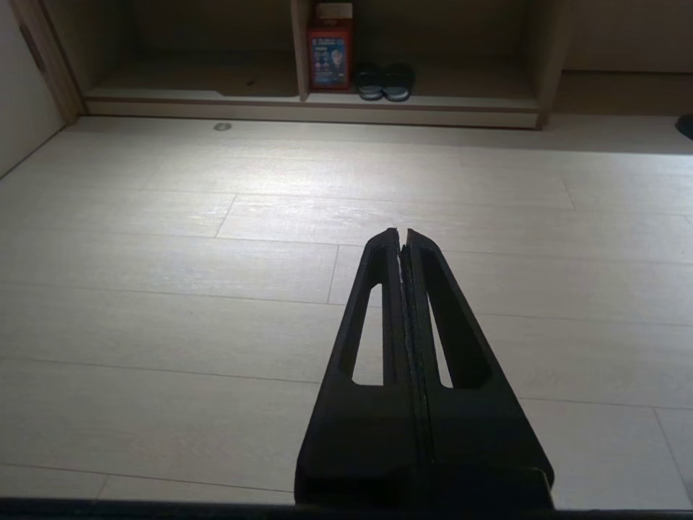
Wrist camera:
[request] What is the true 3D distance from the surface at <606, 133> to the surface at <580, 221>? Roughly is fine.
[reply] The distance is about 0.5 metres.
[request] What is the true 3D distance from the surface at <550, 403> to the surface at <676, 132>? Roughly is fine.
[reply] The distance is about 1.2 metres.
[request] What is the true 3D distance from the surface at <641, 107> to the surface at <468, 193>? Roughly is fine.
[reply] The distance is about 0.9 metres.
